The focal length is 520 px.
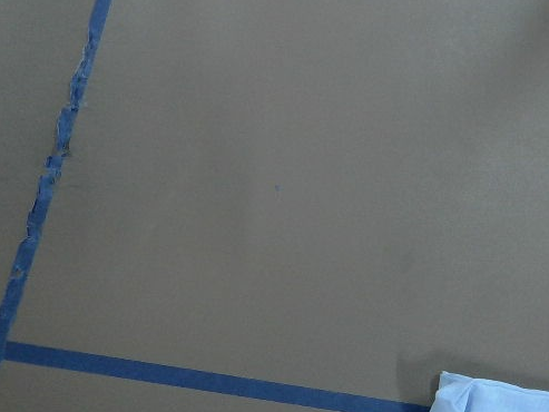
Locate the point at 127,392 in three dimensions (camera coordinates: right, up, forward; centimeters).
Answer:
(-8.0, -10.2, 29.1)

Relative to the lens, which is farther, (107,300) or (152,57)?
(152,57)

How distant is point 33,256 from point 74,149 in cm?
6.8

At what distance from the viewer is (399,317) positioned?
0.308 metres

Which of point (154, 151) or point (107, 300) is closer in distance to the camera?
point (107, 300)

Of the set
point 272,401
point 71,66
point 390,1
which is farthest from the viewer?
point 390,1

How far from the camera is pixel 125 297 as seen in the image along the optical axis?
0.303 m

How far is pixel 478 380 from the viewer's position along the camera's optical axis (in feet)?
0.976

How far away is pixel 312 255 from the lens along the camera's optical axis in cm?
31.6

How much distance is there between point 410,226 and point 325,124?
8.6cm

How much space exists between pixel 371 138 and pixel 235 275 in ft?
0.410

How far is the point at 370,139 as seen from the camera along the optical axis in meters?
0.337

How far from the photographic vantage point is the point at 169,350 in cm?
29.7

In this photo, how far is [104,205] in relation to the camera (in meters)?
0.316

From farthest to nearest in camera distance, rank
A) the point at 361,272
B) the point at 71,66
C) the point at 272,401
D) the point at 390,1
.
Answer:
the point at 390,1 > the point at 71,66 > the point at 361,272 > the point at 272,401

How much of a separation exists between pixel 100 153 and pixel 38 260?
72 millimetres

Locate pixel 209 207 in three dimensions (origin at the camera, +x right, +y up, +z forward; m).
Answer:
(-0.039, -0.001, 0.319)

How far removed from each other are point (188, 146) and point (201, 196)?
3.4 centimetres

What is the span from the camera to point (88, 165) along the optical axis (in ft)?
1.054

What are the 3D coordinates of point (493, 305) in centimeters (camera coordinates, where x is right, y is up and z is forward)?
(13.5, -6.1, 31.3)

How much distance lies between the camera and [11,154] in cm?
32.0

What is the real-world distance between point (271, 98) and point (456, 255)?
155mm

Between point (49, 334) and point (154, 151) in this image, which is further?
point (154, 151)
